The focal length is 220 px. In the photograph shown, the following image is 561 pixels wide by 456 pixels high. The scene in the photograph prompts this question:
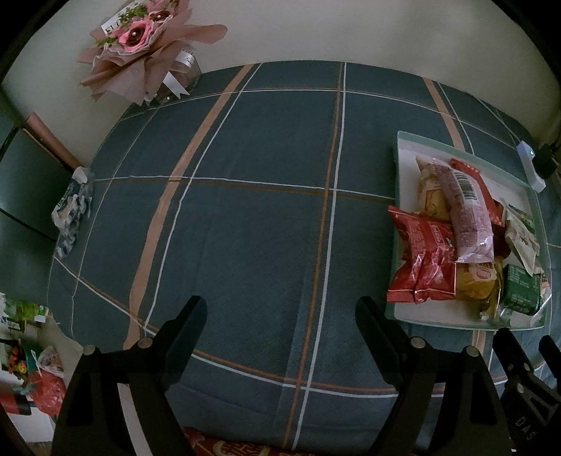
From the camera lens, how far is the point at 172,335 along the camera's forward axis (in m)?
0.074

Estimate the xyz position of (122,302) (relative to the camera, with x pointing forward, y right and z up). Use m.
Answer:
(0.235, -0.220, -0.087)

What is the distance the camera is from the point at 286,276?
21.5cm

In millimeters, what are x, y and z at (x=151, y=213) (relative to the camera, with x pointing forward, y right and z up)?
(277, -189, 40)

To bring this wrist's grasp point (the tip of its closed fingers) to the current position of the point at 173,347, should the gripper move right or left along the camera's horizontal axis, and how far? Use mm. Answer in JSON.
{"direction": "left", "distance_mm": 41}

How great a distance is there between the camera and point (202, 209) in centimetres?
26.0

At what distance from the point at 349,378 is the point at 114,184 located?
0.492 m

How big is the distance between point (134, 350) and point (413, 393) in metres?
0.100

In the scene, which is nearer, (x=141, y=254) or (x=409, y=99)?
(x=141, y=254)

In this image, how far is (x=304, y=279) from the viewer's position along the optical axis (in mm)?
211

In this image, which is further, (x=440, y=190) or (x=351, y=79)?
(x=351, y=79)

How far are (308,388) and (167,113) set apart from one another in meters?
0.555

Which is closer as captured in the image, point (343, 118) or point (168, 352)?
point (168, 352)

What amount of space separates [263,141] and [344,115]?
13.3 cm

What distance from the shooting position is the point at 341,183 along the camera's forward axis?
0.790ft

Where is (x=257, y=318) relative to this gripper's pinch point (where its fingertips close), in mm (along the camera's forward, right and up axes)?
(74, -21, -42)

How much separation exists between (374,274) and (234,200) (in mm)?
181

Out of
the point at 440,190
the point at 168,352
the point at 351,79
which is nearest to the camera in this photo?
the point at 168,352

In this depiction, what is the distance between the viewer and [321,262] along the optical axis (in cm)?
21.4

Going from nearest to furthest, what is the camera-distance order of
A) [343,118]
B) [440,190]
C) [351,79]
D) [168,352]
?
[168,352], [440,190], [343,118], [351,79]

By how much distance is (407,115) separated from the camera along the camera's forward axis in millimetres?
264

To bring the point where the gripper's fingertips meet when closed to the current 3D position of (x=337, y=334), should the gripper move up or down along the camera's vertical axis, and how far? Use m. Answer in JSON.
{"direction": "down", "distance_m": 0.054}

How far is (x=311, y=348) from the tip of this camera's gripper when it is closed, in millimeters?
92

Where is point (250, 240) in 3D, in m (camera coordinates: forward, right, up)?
(0.235, -0.031, 0.001)

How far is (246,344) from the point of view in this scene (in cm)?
19.6

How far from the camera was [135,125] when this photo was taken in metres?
0.398

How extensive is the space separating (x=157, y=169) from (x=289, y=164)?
8.86 inches
